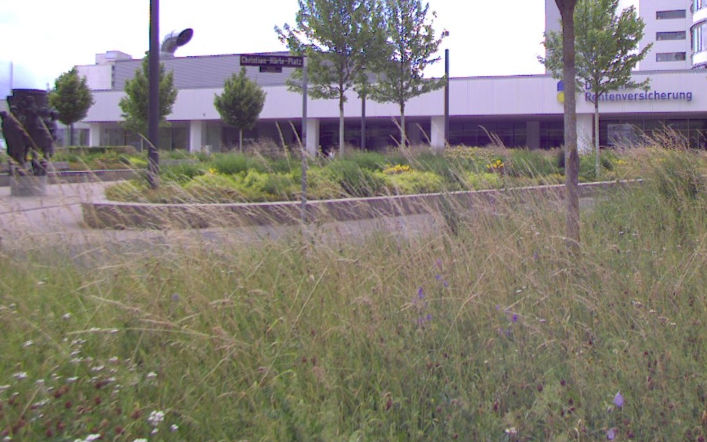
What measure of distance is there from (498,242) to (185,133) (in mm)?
55327

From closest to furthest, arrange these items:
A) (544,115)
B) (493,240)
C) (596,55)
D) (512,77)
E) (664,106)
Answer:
(493,240)
(596,55)
(664,106)
(512,77)
(544,115)

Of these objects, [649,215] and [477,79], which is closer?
[649,215]

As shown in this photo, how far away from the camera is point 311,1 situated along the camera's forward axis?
810 inches

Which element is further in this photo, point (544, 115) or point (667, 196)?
point (544, 115)

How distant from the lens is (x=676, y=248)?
677cm

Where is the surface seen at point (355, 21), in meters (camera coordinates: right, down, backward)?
(0.06, -5.40, -19.21)

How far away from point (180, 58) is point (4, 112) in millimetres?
42487

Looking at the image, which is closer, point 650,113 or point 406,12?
point 406,12

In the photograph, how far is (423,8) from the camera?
2231 cm

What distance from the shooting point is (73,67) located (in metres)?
39.1

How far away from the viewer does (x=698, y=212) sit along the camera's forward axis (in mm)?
7218

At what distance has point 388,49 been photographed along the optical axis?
20.2 m

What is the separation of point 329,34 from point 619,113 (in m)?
30.8

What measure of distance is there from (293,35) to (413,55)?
441 cm

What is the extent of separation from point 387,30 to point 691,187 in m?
13.9

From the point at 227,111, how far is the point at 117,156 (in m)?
9.22

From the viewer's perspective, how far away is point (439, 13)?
22.6 metres

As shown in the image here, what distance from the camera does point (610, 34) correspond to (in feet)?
63.6

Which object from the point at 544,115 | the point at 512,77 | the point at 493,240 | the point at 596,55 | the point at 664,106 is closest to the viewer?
the point at 493,240

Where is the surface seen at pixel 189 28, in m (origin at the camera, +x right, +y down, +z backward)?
(-15.58, -17.77, -67.13)

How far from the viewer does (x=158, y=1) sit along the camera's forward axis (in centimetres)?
1384

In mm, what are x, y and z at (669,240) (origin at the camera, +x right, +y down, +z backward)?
(2960, 191, -6221)
